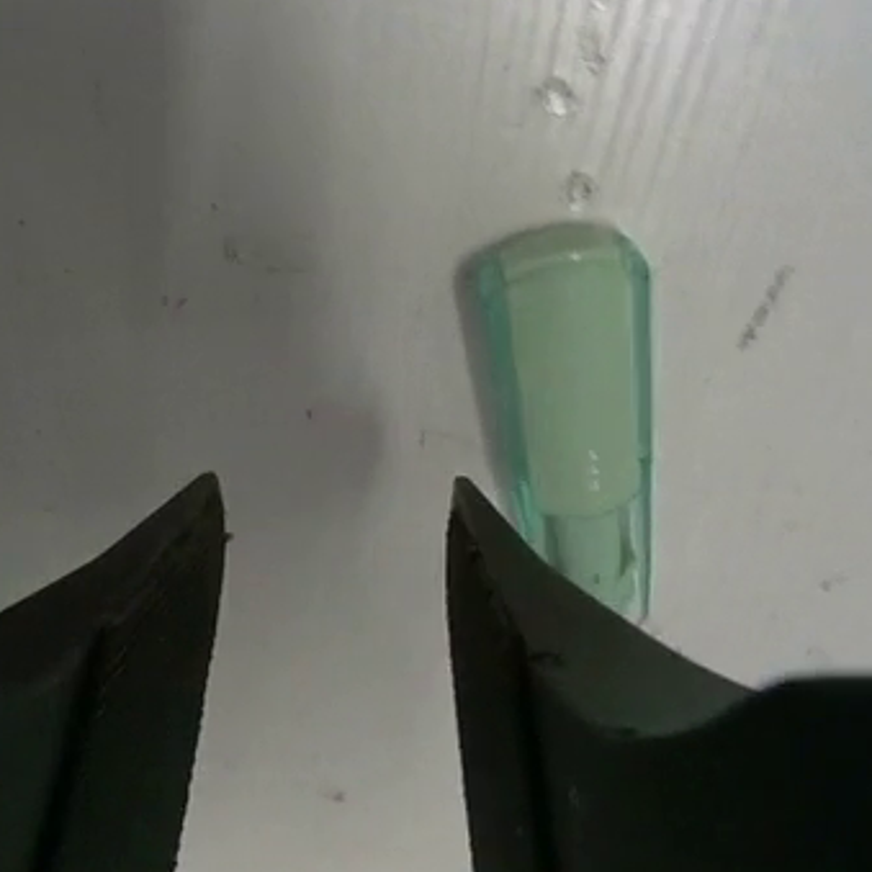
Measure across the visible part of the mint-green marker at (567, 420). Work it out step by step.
Physical size ≈ 2.6 cm
Edges: (497, 422), (649, 419)
Size in the image = √((649 - 497)² + (422 - 419)²) = 152 px
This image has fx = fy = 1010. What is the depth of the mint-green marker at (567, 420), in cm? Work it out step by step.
Depth = focal length × physical size / size in the image = 1010 × 2.6 / 152 = 17.3 cm
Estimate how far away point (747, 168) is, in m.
0.157
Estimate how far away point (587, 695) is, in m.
0.071
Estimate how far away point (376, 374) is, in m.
0.174
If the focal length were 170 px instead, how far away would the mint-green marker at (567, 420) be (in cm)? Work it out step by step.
Depth = focal length × physical size / size in the image = 170 × 2.6 / 152 = 2.9 cm
